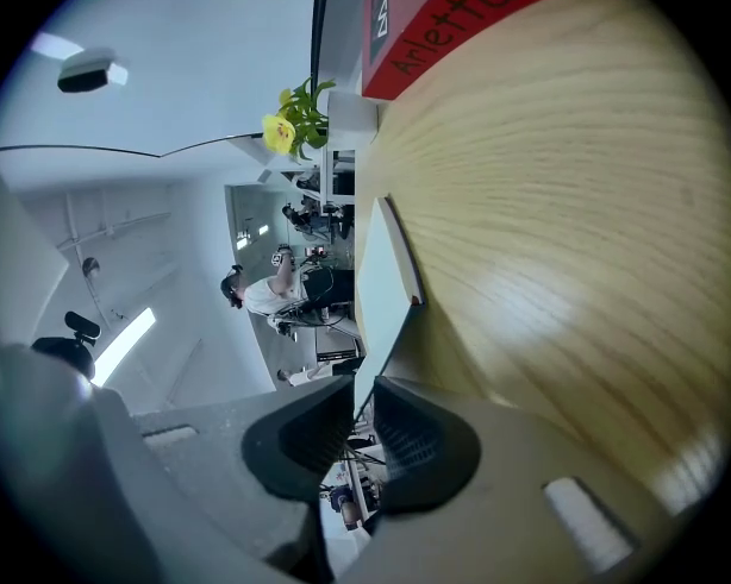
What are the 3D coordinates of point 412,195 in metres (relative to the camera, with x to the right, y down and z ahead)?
(0.045, -0.092, 0.158)

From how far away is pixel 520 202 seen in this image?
0.065 m

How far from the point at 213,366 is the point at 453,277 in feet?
16.761

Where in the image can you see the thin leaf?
[380,295]

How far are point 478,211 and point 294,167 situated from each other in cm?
295.7

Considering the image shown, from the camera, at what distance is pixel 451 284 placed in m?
0.122

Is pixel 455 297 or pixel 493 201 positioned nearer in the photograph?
pixel 493 201

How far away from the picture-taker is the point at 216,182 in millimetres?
1933

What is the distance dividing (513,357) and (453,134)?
142mm

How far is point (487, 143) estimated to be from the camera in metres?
0.072

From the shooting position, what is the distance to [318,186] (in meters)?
2.103

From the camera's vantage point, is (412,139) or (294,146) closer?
(412,139)

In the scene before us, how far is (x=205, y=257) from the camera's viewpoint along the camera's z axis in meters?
2.353

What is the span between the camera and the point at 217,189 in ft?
6.522

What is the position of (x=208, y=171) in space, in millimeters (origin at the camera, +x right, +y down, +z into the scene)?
(-2051, -1585, 1639)

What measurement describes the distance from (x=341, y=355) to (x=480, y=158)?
13.793ft

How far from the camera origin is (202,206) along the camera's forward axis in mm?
2012

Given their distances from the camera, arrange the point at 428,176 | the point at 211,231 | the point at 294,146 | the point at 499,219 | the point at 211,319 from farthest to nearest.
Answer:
the point at 211,319
the point at 211,231
the point at 294,146
the point at 428,176
the point at 499,219
